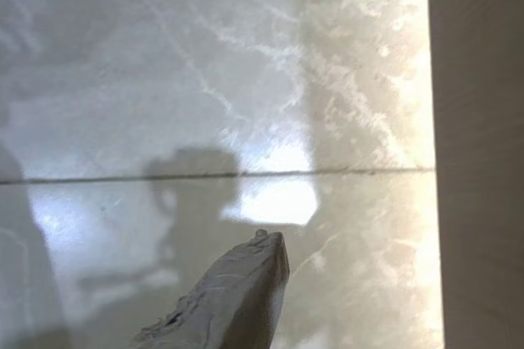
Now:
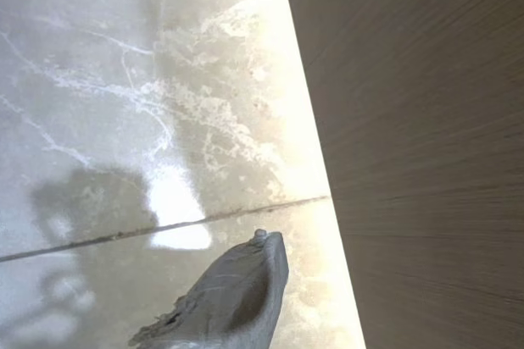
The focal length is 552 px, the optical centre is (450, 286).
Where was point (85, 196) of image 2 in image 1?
[222, 136]
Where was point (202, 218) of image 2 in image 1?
[313, 170]
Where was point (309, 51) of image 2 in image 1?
[443, 23]
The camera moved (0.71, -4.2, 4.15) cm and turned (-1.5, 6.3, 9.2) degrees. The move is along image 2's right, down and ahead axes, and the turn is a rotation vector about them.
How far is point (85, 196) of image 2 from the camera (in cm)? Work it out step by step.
Same point in image 1: (222, 136)
Lens distortion: small
Corrected for the turn = (222, 136) rotated by (1.5, -6.3, -9.2) degrees = (121, 157)
Shift in y = 157 − 196 = -39 px
Pixels from centre = 157 − 286 = -129 px
Depth = (focal length × move down − pixels from centre × move ahead) ÷ shift = (552 × (-4.2) − (-129) × 4.15) ÷ (-39) = (-2318.4 − (-535.35)) ÷ (-39) = -1783.05 ÷ (-39) = 45.7 cm
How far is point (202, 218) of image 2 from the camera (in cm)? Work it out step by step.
Same point in image 1: (313, 170)
Lens distortion: small
Corrected for the turn = (313, 170) rotated by (1.5, -6.3, -9.2) degrees = (227, 180)
Shift in y = 180 − 218 = -38 px
Pixels from centre = 180 − 286 = -106 px
Depth = (focal length × move down − pixels from centre × move ahead) ÷ shift = (552 × (-4.2) − (-106) × 4.15) ÷ (-38) = (-2318.4 − (-439.9)) ÷ (-38) = -1878.5 ÷ (-38) = 49.4 cm
